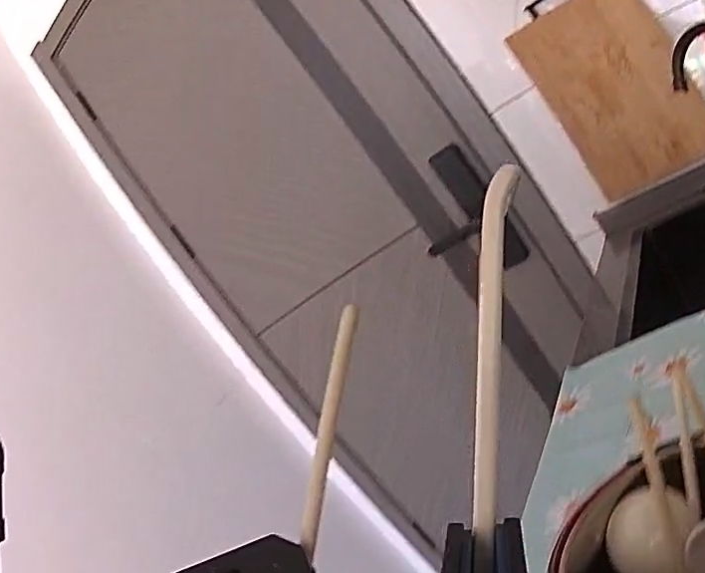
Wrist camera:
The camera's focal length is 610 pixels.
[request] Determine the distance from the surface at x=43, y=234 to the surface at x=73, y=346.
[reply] 0.31 m
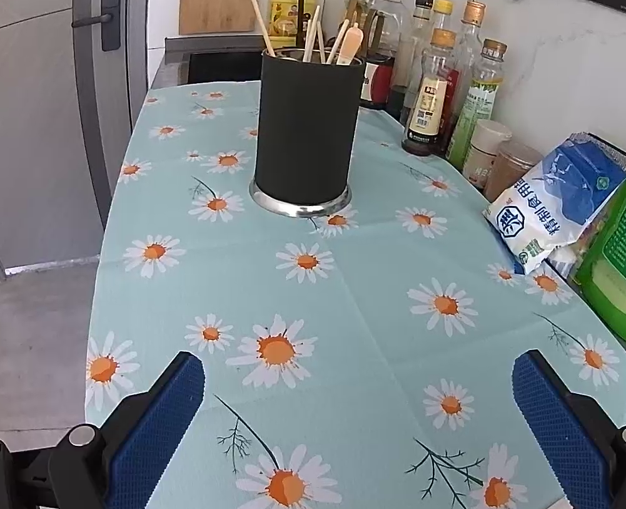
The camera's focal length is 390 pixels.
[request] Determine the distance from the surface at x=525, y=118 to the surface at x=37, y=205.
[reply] 1.65 m
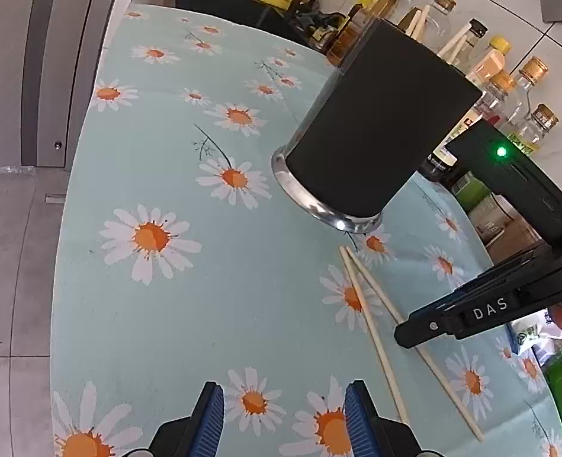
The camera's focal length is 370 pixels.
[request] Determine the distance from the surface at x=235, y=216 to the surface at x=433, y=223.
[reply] 0.26 m
